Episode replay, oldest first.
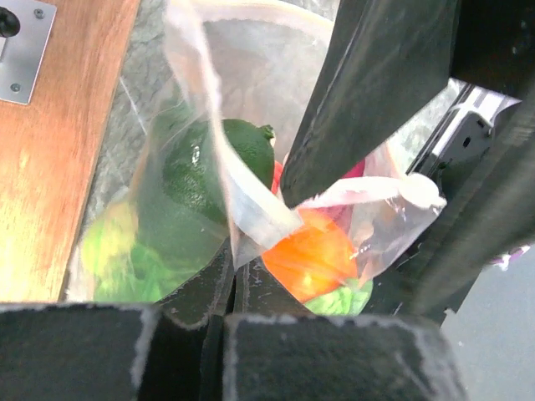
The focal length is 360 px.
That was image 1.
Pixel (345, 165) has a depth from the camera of 4 inches.
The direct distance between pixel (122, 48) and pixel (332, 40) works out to 12 inches.
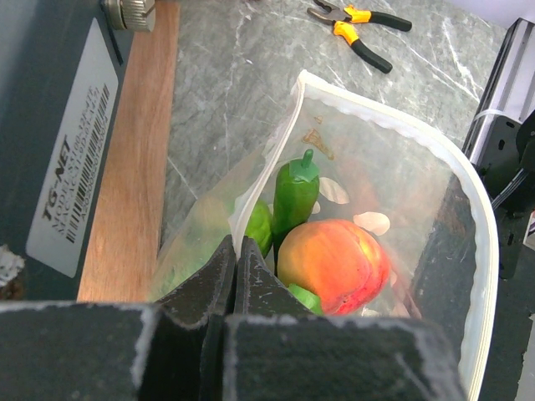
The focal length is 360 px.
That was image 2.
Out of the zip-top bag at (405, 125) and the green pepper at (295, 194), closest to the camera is the zip-top bag.
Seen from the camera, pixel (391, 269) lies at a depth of 10 inches.
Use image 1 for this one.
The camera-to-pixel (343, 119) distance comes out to 4 inches.
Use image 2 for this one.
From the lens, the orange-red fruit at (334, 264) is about 9 inches away.
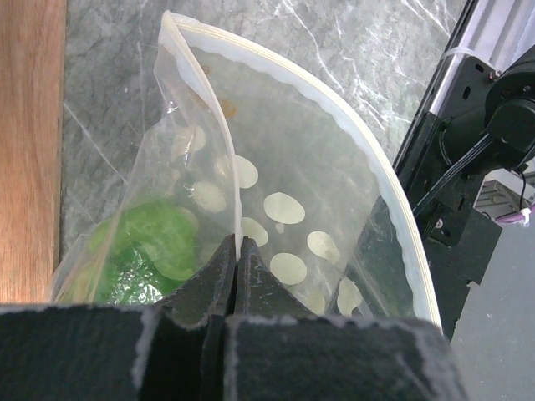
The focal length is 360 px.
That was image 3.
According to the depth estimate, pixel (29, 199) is 11 inches from the camera.
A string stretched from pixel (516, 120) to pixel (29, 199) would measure 14 inches.
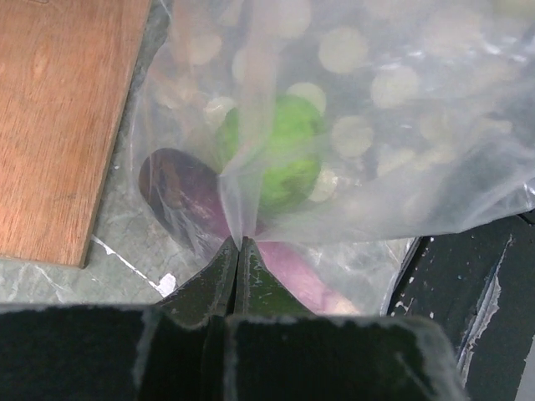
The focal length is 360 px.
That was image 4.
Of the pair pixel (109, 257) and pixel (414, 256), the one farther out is pixel (414, 256).
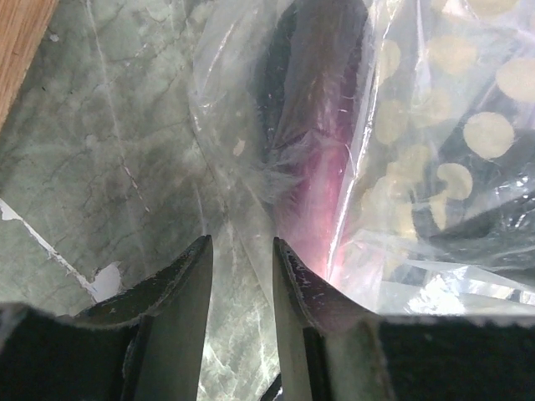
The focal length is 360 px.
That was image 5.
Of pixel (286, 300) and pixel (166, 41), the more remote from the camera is pixel (166, 41).
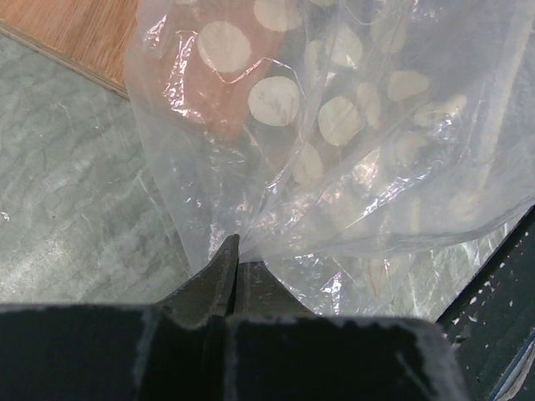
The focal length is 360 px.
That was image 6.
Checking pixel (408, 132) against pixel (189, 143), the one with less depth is pixel (189, 143).
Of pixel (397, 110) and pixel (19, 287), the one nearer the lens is pixel (19, 287).
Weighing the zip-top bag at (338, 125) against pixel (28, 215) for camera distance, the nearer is pixel (28, 215).
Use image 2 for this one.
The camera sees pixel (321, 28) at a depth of 19 inches.
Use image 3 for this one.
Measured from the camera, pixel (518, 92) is 10 inches away.
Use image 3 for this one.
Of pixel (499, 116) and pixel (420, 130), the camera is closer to pixel (499, 116).
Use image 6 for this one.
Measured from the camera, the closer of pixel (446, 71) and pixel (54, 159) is pixel (54, 159).
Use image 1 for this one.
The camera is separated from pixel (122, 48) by 13 inches.
